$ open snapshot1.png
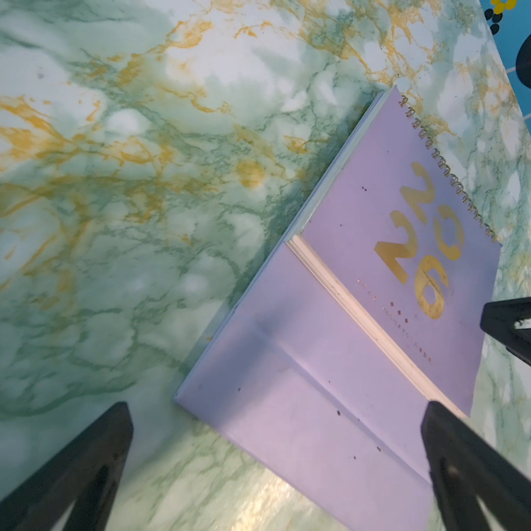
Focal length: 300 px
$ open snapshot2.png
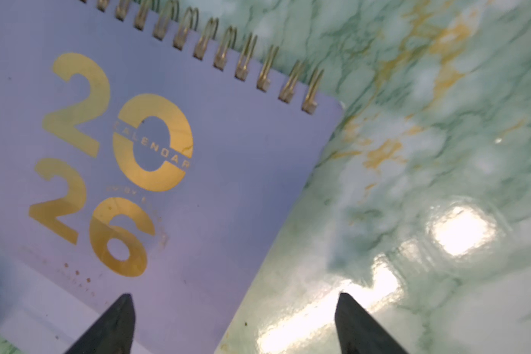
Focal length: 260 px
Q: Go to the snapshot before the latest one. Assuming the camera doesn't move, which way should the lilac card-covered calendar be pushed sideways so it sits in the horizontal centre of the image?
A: Left.
